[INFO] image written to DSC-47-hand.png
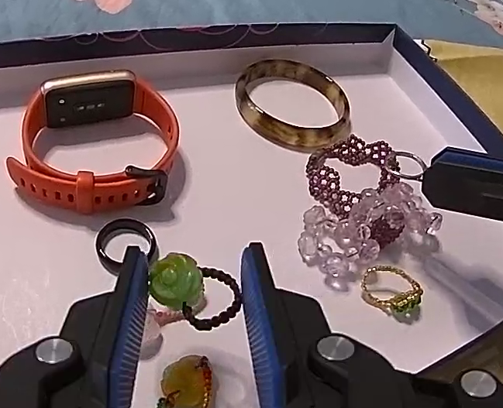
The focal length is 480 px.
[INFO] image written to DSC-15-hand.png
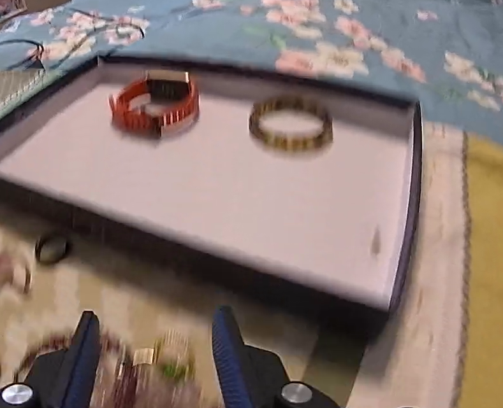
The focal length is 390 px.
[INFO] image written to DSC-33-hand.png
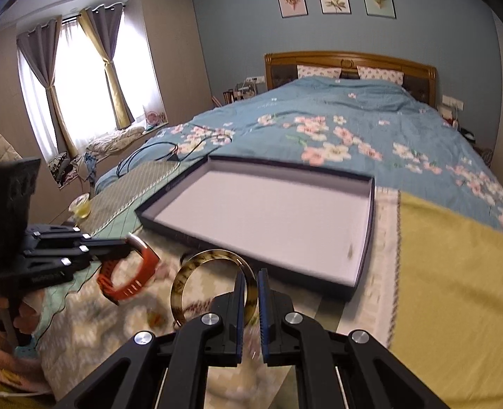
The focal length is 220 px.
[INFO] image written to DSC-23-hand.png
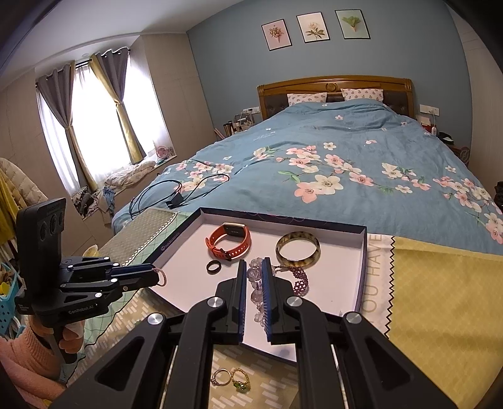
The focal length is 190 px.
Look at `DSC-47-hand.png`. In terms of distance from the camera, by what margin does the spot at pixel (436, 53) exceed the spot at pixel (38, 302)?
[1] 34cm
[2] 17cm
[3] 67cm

[2]

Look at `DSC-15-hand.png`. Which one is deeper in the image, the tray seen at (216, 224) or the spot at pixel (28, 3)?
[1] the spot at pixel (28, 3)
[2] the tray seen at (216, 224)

[1]

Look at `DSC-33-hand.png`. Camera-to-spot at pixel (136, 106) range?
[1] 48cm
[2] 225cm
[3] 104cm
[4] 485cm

[2]

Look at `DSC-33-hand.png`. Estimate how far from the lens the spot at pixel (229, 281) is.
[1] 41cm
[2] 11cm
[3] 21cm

[3]

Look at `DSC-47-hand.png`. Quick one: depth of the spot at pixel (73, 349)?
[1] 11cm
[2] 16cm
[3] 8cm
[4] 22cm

[3]

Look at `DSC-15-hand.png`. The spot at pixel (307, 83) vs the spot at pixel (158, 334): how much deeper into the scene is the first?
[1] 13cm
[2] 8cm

[1]

